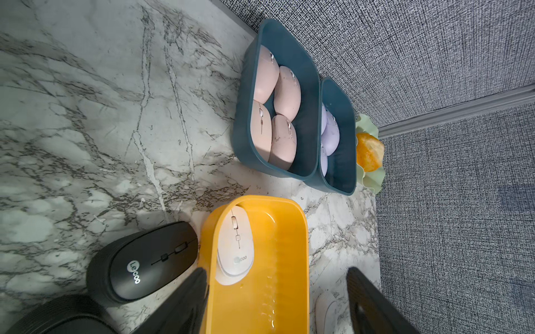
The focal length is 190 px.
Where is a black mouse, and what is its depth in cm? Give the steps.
Position in the image: (143, 260)
Edges: (131, 235), (152, 292)
Size in pixels = sqrt((152 - 131)**2 + (292 - 235)**2) = 61 px
True size ~ 5.6 cm
Distance = focal length * true size / size in pixels = 190 * 5.6 / 61 = 17.4 cm
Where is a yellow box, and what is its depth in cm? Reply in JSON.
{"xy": [262, 304], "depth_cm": 29.9}
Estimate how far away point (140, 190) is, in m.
0.21
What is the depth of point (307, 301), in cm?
27.9
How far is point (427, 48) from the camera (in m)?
0.43
